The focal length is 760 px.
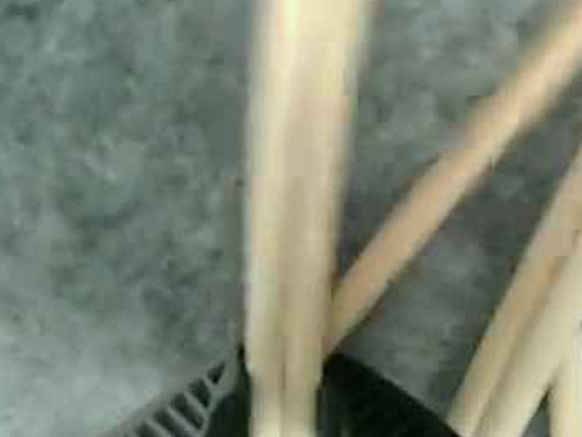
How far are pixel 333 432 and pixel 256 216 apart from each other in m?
0.035

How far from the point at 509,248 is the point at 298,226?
0.113ft

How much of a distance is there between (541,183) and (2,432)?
0.100 meters

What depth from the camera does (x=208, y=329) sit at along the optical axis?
126 millimetres

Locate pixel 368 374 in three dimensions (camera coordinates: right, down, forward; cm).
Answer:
(1.2, 2.4, 11.7)

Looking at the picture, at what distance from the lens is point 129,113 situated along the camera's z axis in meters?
0.112

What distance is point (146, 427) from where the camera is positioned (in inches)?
4.09

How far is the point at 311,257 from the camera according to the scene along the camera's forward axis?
0.394ft

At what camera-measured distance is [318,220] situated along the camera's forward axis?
0.119 metres

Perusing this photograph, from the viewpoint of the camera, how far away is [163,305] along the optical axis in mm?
125

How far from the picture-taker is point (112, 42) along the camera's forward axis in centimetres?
10.8

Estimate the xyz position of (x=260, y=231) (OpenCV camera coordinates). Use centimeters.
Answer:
(-0.5, 0.2, 11.9)

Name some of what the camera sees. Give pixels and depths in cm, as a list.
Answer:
- wooden chopstick [306,106]: 11.2 cm

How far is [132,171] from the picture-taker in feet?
0.379
